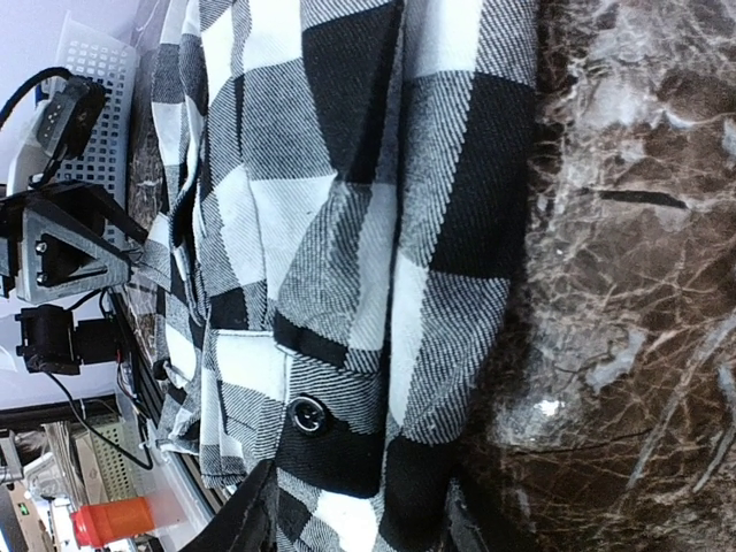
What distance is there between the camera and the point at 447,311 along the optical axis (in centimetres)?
7.0

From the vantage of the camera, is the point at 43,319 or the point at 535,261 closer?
the point at 535,261

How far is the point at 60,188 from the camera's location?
0.22 metres

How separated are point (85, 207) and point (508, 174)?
0.957 feet

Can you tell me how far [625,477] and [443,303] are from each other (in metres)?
0.05

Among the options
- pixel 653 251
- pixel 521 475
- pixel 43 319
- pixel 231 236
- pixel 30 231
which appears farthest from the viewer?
pixel 43 319

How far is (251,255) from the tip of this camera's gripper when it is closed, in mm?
68

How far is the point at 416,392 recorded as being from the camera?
7.5cm

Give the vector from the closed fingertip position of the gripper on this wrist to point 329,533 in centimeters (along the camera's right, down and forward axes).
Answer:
(-0.9, 2.9, 1.3)

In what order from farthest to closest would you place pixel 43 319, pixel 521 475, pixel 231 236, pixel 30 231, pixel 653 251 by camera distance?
pixel 43 319 → pixel 30 231 → pixel 231 236 → pixel 521 475 → pixel 653 251

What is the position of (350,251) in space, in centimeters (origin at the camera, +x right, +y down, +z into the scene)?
(-0.2, -0.5, 8.0)

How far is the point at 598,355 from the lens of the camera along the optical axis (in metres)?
0.07

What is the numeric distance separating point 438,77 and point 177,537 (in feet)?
1.89

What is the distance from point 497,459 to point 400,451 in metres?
0.03

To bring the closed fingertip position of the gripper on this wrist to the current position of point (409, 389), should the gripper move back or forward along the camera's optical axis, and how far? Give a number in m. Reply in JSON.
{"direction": "back", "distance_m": 0.018}

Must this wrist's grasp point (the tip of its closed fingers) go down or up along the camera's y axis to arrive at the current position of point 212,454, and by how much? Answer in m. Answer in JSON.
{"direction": "down", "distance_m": 0.028}

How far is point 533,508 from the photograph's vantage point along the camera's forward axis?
76 millimetres

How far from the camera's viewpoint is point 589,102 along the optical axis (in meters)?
0.06

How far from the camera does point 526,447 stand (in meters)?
0.08

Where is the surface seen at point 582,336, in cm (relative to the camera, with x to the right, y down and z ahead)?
(4.4, 1.2, 6.9)

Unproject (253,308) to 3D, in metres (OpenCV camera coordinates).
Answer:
(-0.032, 0.010, 0.117)

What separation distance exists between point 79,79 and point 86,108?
0.02 metres

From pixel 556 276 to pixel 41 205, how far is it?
260 mm

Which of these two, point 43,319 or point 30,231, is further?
point 43,319

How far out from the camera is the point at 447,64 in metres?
0.06

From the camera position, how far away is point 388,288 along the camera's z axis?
0.08 meters

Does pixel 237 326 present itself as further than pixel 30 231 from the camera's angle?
No
